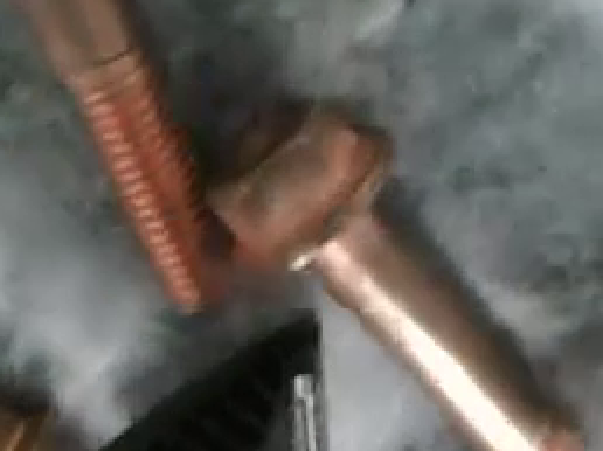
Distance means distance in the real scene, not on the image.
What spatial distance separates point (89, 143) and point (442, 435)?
0.054 meters

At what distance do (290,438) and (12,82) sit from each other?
0.162 ft

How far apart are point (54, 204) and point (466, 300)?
47mm

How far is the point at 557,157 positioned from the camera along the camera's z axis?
0.114 meters

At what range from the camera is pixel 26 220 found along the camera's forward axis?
4.68 inches

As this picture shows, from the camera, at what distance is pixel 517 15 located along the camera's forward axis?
0.108m

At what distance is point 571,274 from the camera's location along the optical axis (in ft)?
0.389

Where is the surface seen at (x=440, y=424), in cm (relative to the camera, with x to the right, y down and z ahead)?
(1.7, 2.4, 12.7)

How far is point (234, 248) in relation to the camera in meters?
0.118

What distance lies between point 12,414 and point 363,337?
42 millimetres

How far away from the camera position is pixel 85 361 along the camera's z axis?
125mm

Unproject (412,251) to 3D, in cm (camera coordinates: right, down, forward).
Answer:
(1.2, 0.3, 11.7)

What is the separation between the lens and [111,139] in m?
0.107

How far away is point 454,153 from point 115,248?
0.129ft

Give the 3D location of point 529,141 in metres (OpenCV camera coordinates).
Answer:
(0.025, -0.009, 0.113)

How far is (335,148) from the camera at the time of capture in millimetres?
108

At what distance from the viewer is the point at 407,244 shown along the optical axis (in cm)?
11.7

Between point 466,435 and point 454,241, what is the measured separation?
0.075ft
